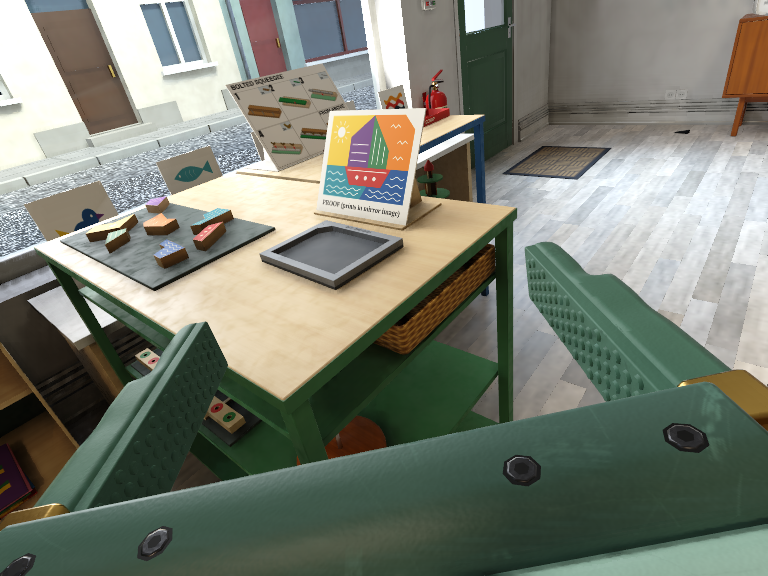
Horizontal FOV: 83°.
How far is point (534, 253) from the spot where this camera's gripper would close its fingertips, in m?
0.06

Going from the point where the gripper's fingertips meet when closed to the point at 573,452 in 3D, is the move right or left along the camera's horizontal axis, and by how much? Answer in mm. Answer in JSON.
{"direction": "right", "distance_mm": 30}

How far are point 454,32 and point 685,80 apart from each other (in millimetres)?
2262

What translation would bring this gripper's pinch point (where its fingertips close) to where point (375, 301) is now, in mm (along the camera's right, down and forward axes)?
(-7, 13, 487)

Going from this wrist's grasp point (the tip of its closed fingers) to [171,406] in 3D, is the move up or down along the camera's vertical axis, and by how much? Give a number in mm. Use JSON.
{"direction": "down", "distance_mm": 26}

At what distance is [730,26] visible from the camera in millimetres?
3492

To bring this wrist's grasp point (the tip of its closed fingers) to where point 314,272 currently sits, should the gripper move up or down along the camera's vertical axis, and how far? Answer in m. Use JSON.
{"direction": "up", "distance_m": 0.033}

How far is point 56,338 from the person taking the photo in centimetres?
166.8

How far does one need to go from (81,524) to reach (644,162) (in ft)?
12.89

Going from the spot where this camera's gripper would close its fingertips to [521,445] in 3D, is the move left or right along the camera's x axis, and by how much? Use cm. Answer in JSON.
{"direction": "right", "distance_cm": 2.4}

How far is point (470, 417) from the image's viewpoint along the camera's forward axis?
1239 mm

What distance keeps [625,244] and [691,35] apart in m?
2.69

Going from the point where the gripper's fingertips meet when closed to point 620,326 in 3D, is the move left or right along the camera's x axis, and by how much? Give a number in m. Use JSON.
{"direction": "right", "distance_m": 0.057}

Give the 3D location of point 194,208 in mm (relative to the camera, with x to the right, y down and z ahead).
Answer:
(-518, -217, 1187)

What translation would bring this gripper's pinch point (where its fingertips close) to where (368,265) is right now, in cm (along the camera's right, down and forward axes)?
(-2.0, -4.5, 57.3)

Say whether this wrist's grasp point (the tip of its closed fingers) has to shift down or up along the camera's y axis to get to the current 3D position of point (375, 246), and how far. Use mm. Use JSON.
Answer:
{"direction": "up", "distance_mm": 83}

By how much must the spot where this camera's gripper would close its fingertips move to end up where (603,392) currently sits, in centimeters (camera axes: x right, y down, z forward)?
(5.7, 1.7, -5.0)

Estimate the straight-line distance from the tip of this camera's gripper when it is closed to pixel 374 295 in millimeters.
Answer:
502

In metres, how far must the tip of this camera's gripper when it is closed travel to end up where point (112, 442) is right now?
0.08

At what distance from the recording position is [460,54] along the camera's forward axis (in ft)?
10.70
